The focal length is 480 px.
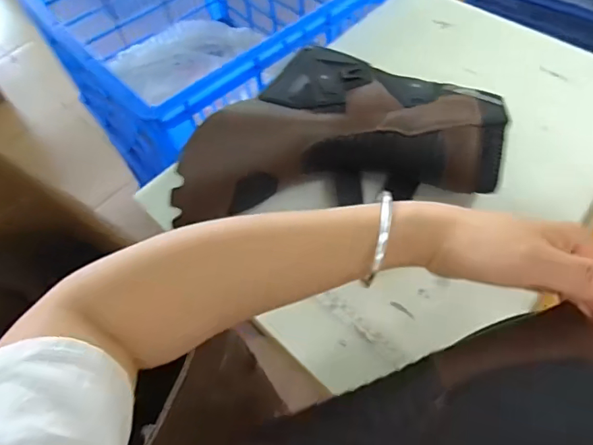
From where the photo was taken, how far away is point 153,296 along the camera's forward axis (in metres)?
0.308

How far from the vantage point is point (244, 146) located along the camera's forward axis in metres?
0.452

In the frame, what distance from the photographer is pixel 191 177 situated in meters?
0.431

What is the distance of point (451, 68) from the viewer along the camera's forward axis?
0.615m

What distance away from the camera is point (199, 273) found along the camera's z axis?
1.037ft

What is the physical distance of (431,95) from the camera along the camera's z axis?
0.509m

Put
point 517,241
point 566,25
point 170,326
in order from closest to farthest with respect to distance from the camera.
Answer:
point 517,241, point 170,326, point 566,25

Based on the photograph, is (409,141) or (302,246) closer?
(302,246)

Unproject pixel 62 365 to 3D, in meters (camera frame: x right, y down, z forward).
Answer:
(-0.121, 0.073, 0.262)

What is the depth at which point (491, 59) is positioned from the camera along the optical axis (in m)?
0.606

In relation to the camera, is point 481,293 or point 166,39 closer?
point 481,293

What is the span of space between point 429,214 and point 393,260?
0.036m

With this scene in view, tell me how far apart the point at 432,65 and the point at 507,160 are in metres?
0.167

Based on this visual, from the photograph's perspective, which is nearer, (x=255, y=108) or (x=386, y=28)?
(x=255, y=108)

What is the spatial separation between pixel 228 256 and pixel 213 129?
0.537 feet

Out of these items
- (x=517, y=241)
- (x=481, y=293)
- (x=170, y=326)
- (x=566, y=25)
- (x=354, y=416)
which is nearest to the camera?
(x=517, y=241)

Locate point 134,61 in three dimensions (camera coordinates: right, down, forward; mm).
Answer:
(-420, -417, 1214)

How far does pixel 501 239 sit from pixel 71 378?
0.234 metres

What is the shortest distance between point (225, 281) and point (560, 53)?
0.531 metres

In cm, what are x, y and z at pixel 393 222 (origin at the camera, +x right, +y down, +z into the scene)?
(6.0, 0.0, 29.2)

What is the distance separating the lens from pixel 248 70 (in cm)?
63.8

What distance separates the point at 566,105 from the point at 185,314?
504 mm

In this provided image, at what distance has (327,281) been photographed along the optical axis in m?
0.328
